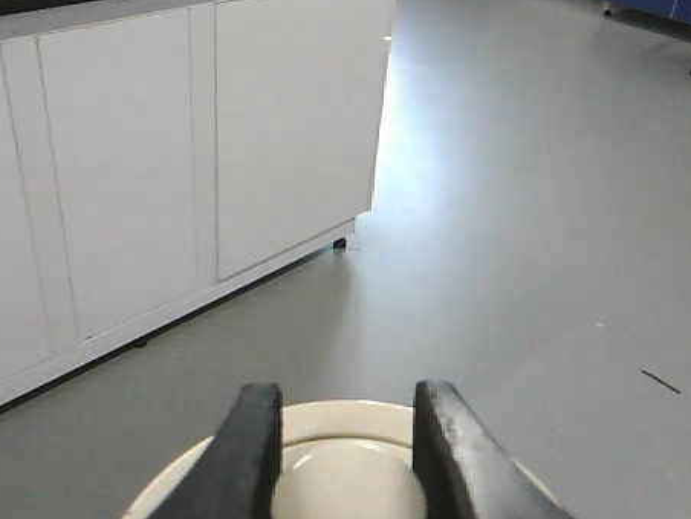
<question>Given the little knob @ (347, 513) and pixel (419, 216), return the one farther from the camera.</question>
<answer>pixel (419, 216)</answer>
<question>the depth at pixel (548, 432), in metres? Number only.</question>
<answer>1.53</answer>
<question>Identify the one closer to the camera: pixel (491, 458) or pixel (648, 310).</question>
<answer>pixel (491, 458)</answer>
<question>the depth at pixel (648, 294), in metres? Number only.</question>
<answer>1.96</answer>
<question>Measure how far pixel (648, 310) and the little knob @ (347, 513) are from each other. I need it in metres. Number only.</question>
<answer>1.97</answer>
<question>Tell me if pixel (84, 516) is nearer to the camera than 0.6 meters. Write 1 for yes and 0 for no.</question>
<answer>0</answer>
